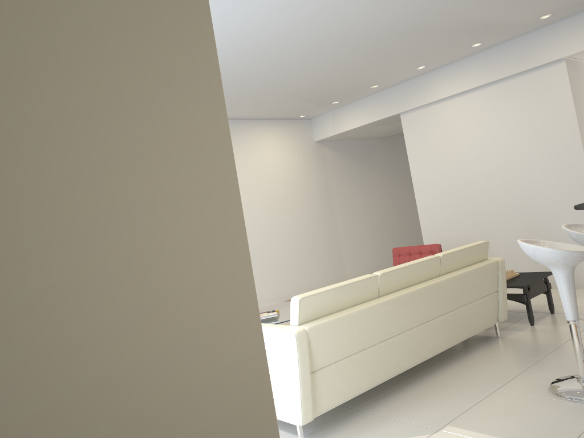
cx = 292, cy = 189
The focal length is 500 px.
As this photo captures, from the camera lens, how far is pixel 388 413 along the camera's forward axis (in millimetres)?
3436

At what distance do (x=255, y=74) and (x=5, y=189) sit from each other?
17.8 ft

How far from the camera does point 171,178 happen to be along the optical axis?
3.33ft

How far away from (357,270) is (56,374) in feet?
29.4

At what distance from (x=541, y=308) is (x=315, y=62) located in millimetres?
3746

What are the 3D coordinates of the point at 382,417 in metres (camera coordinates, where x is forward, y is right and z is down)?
(3.39, 0.61, 1.53)

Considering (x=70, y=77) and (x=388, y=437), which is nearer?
(x=70, y=77)

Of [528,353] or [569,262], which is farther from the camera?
[528,353]

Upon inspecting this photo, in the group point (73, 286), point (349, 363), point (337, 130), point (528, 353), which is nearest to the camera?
point (73, 286)

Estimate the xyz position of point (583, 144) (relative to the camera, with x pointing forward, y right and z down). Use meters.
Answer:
(6.00, 3.46, -0.54)

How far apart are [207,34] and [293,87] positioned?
5.92 metres

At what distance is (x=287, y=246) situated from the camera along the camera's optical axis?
857 cm

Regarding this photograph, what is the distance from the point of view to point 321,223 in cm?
915

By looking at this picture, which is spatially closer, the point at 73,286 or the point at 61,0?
the point at 73,286

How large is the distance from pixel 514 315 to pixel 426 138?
10.0ft

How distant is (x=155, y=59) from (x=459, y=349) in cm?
433

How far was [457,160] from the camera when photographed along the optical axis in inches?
285

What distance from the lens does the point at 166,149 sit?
102cm

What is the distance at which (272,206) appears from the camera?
850 centimetres

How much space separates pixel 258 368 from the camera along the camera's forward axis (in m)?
1.07

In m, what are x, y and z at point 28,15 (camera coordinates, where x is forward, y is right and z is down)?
(0.89, -0.46, -0.31)

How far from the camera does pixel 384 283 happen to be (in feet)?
12.2

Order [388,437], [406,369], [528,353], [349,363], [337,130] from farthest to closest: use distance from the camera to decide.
1. [337,130]
2. [528,353]
3. [406,369]
4. [349,363]
5. [388,437]
